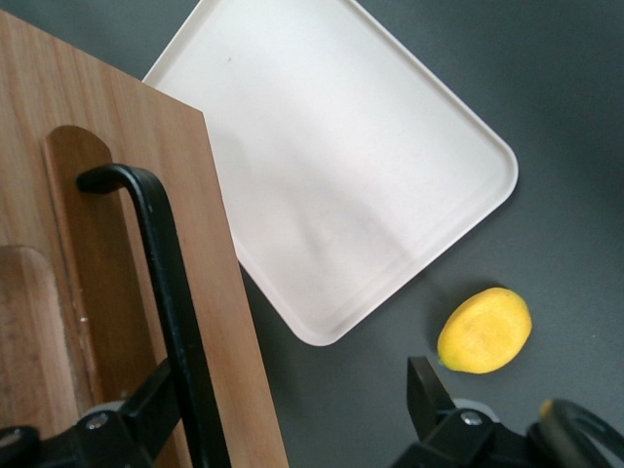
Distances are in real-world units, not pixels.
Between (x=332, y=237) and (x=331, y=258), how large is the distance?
22mm

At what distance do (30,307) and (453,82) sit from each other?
0.347 m

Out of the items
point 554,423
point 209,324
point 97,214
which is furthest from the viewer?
point 209,324

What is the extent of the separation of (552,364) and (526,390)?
0.032 m

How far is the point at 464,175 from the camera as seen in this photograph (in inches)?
13.29

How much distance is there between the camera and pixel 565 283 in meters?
0.315

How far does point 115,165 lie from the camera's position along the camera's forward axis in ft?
0.464

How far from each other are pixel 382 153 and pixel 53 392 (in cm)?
31.0

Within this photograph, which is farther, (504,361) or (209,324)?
(504,361)

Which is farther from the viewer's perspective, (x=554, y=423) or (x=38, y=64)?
(x=38, y=64)

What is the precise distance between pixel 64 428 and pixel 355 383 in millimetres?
295

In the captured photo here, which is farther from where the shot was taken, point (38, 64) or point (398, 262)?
point (398, 262)

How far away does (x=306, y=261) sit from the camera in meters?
0.393

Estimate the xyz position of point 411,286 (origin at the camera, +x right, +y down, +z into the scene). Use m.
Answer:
(0.091, 0.050, 0.360)

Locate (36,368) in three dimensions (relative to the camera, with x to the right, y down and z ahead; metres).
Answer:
(-0.098, 0.047, 0.130)

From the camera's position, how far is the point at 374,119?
363 millimetres

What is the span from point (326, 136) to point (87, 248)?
27.7 cm

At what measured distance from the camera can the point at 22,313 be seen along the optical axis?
131 mm

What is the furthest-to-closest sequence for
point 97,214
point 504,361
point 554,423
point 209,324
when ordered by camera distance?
point 504,361, point 209,324, point 97,214, point 554,423

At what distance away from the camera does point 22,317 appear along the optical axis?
0.430 ft

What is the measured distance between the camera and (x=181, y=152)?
228mm

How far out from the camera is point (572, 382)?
31.7 centimetres

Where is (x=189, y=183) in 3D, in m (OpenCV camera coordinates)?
(-0.076, -0.030, 0.224)
